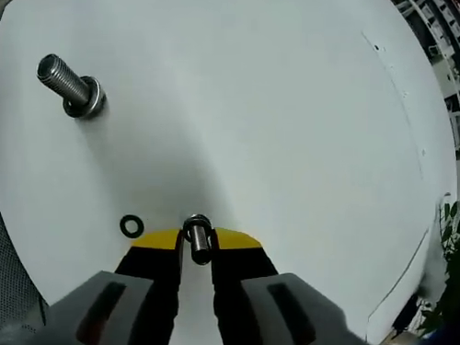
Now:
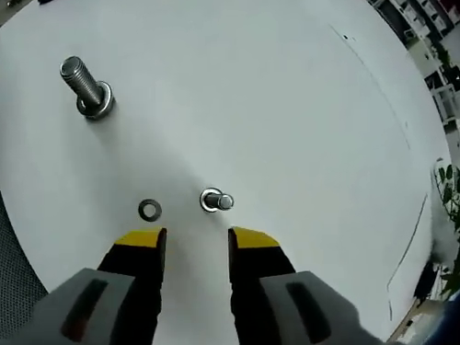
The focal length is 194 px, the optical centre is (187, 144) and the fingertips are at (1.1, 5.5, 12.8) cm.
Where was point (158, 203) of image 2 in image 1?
[140, 219]
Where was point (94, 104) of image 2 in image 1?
[81, 103]
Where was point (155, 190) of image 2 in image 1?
[143, 193]
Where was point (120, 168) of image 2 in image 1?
[109, 171]
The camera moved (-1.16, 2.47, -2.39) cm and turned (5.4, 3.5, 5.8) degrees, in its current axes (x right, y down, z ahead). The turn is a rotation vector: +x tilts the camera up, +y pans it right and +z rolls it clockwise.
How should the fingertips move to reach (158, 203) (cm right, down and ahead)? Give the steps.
In image 1: (140, 219)
Lens distortion: small
With the camera's turn undone = (140, 219) rotated by (-5.4, -3.5, -5.8) degrees = (134, 248)
Disparity in y = 248 − 203 = 45 px
Pixels from centre = 248 − 144 = 104 px
Depth = (focal length × move down − pixels from centre × move ahead) / disparity = (194 × 2.47 − 104 × (-2.39)) / 45 = (479.18 − (-248.56)) / 45 = 727.74 / 45 = 16.2 cm
Right of the camera ≈ -2.5 cm
Down from the camera ≈ 5.2 cm
From the fingertips = (right, down, depth) − fingertips = (-2.5, 5.2, 16.2) − (1.1, 5.5, 12.8) = (-3.6, -0.3, 3.4) cm
Would the fingertips close on that exact spot? no
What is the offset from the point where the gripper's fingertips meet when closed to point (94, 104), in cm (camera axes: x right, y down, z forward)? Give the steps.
In image 1: (81, 103)
Lens distortion: too large to triangulate
Estimated depth ≈ 15.5 cm
Right of the camera ≈ -8.3 cm
Down from the camera ≈ -3.5 cm
From the fingertips = (right, down, depth) − fingertips = (-8.3, -3.5, 15.5) − (1.1, 5.5, 12.8) = (-9.4, -9.0, 2.7) cm
Would the fingertips close on that exact spot? no
